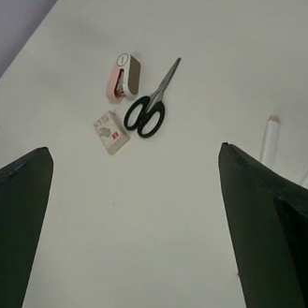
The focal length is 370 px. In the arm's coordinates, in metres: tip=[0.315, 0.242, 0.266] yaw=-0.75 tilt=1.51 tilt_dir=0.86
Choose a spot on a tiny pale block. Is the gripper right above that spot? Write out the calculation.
Tiny pale block: pixel (110, 132)
Where the gripper would land: (292, 264)
Offset right in the picture: about -0.194 m
Offset up in the picture: about 0.189 m
Picture right, in the arm's axes = (cos(yaw), sin(yaw)) = (cos(-0.75), sin(-0.75)) = (0.732, -0.682)
Picture up, in the arm's axes = (-sin(yaw), cos(yaw)) = (0.682, 0.732)
Move = offset right * picture right + offset up * picture up = -0.194 * (0.732, -0.682) + 0.189 * (0.682, 0.732) = (-0.013, 0.271) m
New position = tip + move = (0.315, 0.242) + (-0.013, 0.271) = (0.302, 0.513) m
Length of the move = sqrt((-0.013)^2 + 0.271^2) = 0.271 m
Lined up (within 0.02 m)? 0.271 >= 0.02, so no
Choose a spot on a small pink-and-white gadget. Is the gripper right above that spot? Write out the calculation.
Small pink-and-white gadget: pixel (125, 77)
Where the gripper would land: (292, 264)
Offset right in the picture: about -0.160 m
Offset up in the picture: about 0.255 m
Picture right, in the arm's axes = (cos(yaw), sin(yaw)) = (cos(-0.75), sin(-0.75)) = (0.732, -0.682)
Picture up, in the arm's axes = (-sin(yaw), cos(yaw)) = (0.682, 0.732)
Move = offset right * picture right + offset up * picture up = -0.160 * (0.732, -0.682) + 0.255 * (0.682, 0.732) = (0.057, 0.296) m
New position = tip + move = (0.315, 0.242) + (0.057, 0.296) = (0.372, 0.538) m
Length of the move = sqrt(0.057^2 + 0.296^2) = 0.301 m
Lined up (within 0.02 m)? 0.301 >= 0.02, so no
